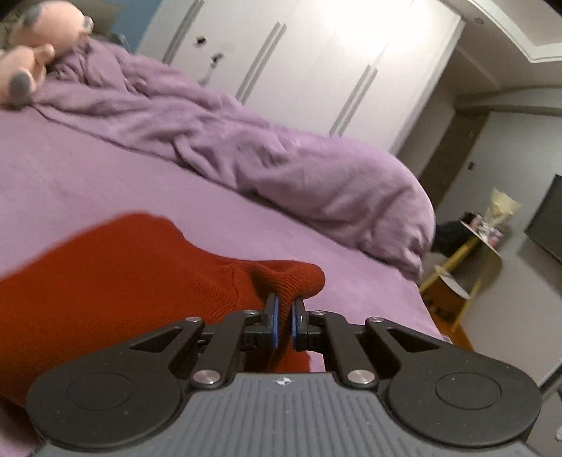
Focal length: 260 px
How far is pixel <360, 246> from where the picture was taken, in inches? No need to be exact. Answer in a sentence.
From where the picture was taken, pixel <360, 246> is about 23 inches away.
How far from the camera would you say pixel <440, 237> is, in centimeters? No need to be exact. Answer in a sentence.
The depth of pixel <440, 237> is 188 centimeters.
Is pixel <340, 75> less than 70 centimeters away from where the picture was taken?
no
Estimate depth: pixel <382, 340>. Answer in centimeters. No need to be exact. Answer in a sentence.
The estimated depth of pixel <382, 340> from the camera is 7 centimeters.
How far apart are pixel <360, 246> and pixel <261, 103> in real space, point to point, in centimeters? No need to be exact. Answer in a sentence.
Taking depth into account, pixel <360, 246> and pixel <261, 103> are 169 centimeters apart.
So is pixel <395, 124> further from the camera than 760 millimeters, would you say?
yes
